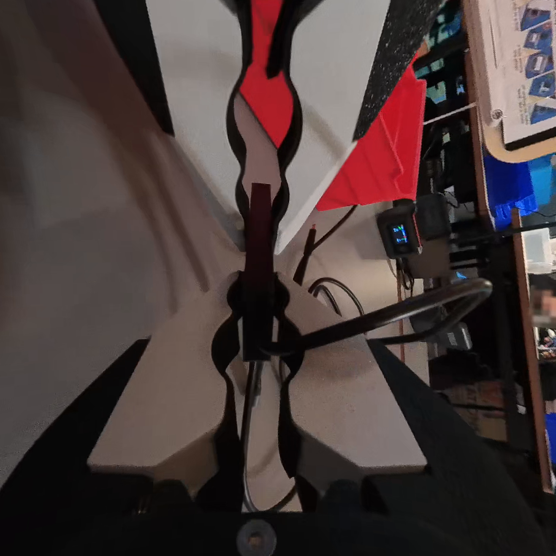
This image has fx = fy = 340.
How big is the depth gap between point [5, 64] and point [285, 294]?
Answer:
About 45 mm.
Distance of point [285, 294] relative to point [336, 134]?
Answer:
About 56 mm.
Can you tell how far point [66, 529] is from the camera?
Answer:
About 50 mm.
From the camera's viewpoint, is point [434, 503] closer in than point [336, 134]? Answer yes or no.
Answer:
Yes.
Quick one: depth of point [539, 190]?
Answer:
About 2075 mm.
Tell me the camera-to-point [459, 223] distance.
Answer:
About 2047 mm.
